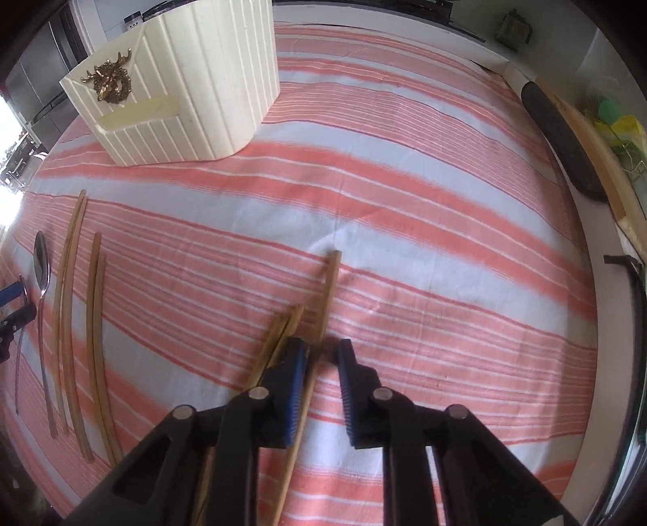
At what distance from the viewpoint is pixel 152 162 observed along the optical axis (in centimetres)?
16.1

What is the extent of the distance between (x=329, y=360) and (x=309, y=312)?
0.027m

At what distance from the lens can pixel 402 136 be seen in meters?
0.168

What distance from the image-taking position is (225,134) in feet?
0.475

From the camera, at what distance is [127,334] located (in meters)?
0.121

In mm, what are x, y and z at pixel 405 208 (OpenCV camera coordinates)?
(55, -46, 148)

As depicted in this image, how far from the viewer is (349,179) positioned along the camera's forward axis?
0.502ft

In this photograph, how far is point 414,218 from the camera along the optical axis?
146 millimetres

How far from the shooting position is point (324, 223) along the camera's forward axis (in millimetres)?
144

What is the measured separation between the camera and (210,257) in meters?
0.137

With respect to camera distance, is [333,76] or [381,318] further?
[333,76]

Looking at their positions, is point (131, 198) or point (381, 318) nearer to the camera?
point (381, 318)

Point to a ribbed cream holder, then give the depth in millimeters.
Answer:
(190, 89), 100 millimeters

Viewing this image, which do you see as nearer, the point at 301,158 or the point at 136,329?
the point at 136,329

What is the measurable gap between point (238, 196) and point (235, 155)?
0.042 m

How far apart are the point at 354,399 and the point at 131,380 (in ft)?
0.447

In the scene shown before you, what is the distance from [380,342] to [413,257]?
5.3 centimetres

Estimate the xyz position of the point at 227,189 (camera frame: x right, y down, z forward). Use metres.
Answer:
(-0.062, -0.062, 0.153)
